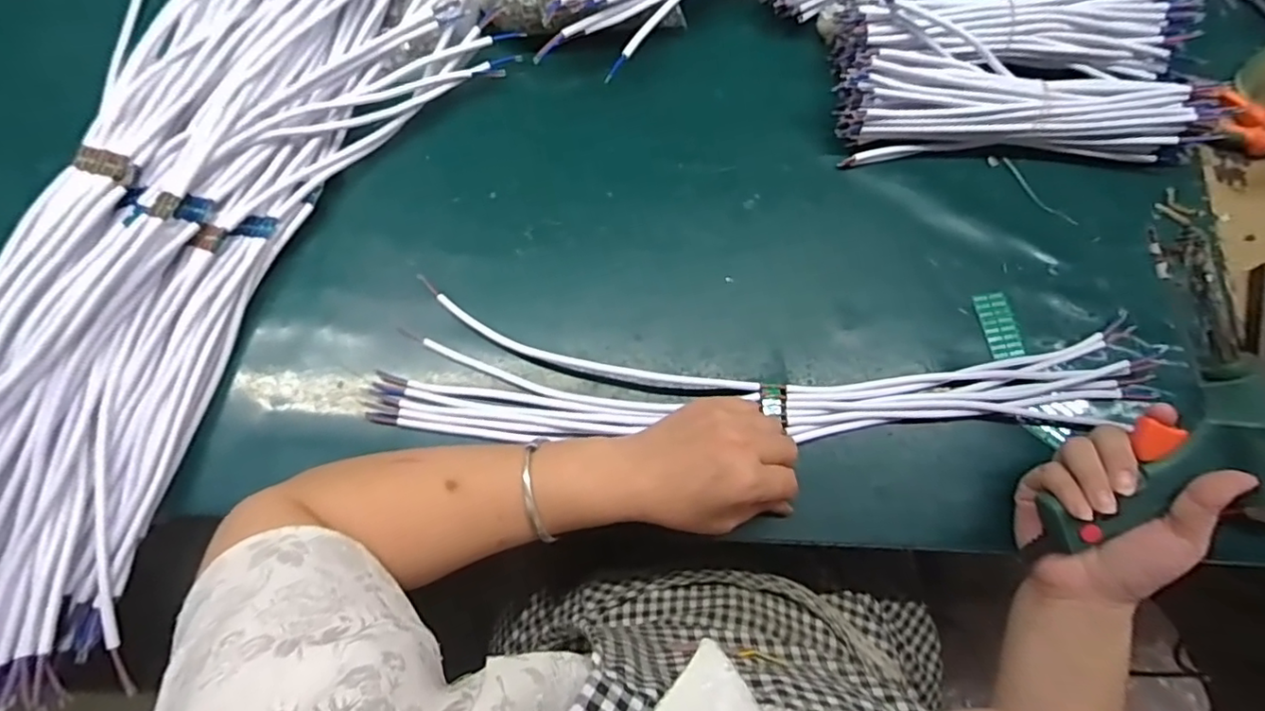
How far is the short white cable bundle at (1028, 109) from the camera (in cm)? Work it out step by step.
Edges: (836, 112), (1216, 104)
Physical size: about 31.7 cm
Size in the image = sqrt((1216 - 836)^2 + (112 - 104)^2) = 380 px
Focal length: about 600 px
Distance = focal length * physical size / size in the image = 600 * 31.7 / 380 = 50.1 cm
